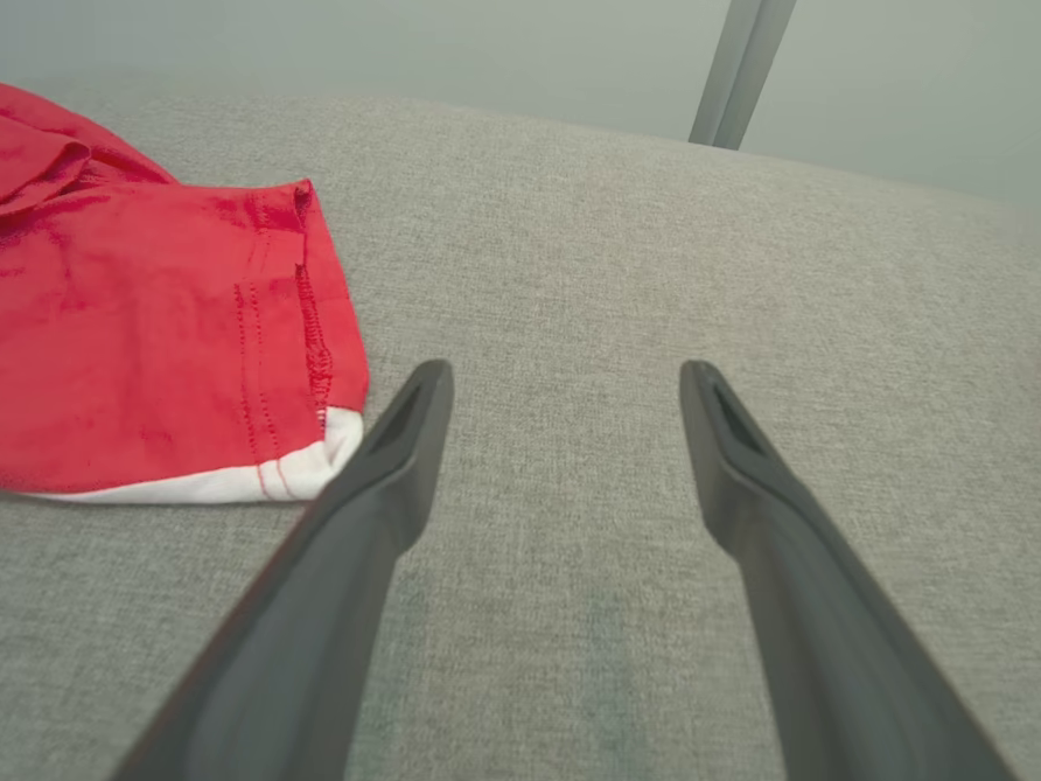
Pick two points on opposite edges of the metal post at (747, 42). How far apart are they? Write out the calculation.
Real span ≈ 6.7 cm
Edge pixels: (720, 33), (776, 52)
Span in the image = √((776 - 720)² + (52 - 33)²) = 59 px
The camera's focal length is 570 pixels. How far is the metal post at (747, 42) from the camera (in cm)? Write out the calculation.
Distance from the camera = focal length × real span / span in the image = 570 × 6.7 / 59 = 64.7 cm
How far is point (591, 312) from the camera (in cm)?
21.5
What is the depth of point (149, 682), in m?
0.117
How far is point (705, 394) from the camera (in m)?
0.093
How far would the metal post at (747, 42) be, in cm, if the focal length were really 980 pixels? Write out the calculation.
Distance from the camera = focal length × real span / span in the image = 980 × 6.7 / 59 = 111.3 cm
